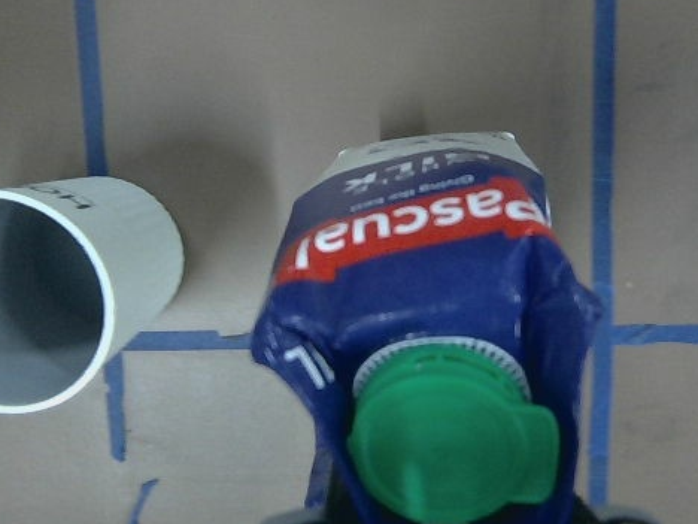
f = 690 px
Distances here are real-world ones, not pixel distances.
straight-line distance the point at (651, 491) to the point at (206, 33) ... 0.32 metres
measured distance the point at (558, 423) to the point at (85, 478) ... 0.31 metres
the point at (642, 257) rearward offset from the point at (558, 423) ... 0.19 metres
the point at (293, 44) z-depth ... 0.32 metres
